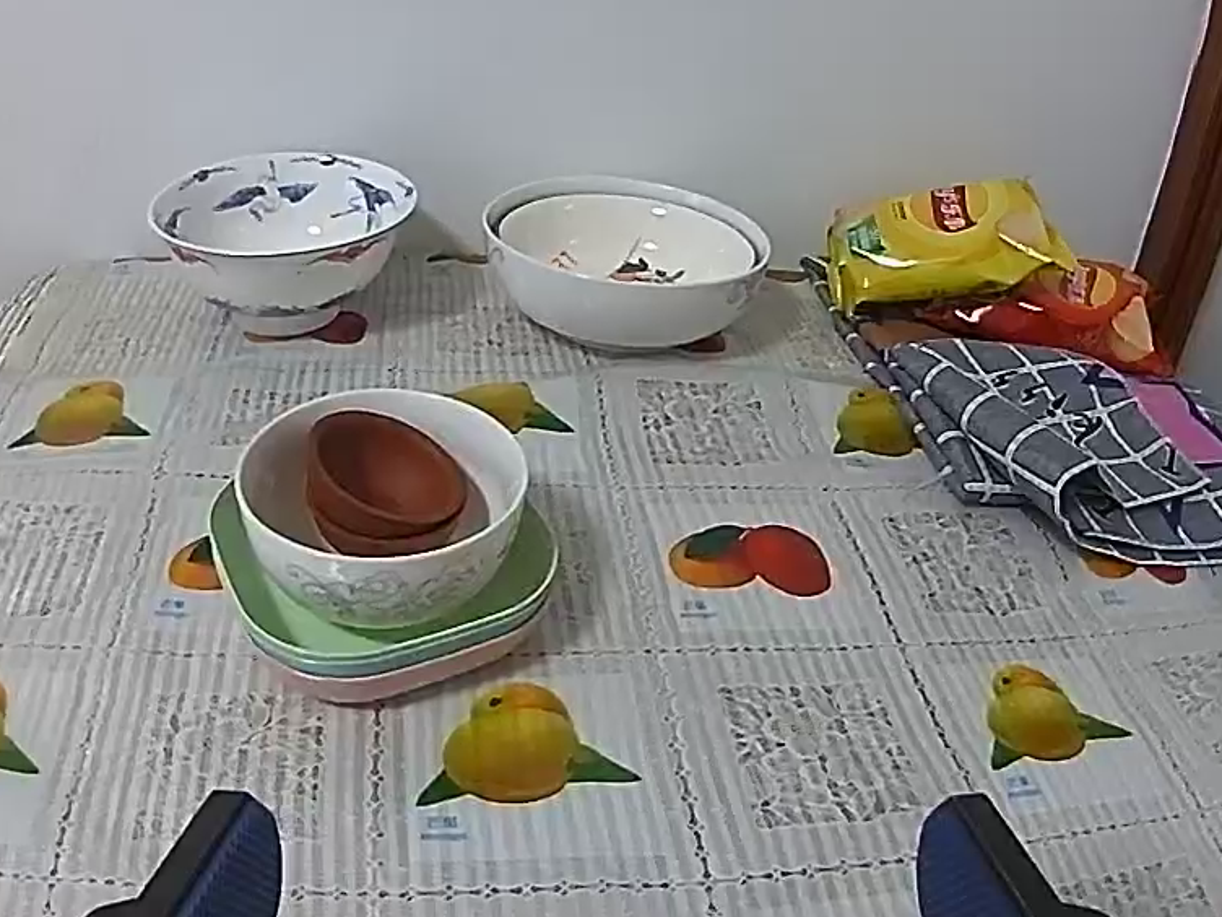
Q1. Seen through the front of a slide of this image, which side holds the pale patterned bowl at pixel [384, 584], right or left?
A1. left

Q2. Which direction, right or left, would you tug the pale patterned bowl at pixel [384, 584] to get it farther from the middle of the image?
A2. left

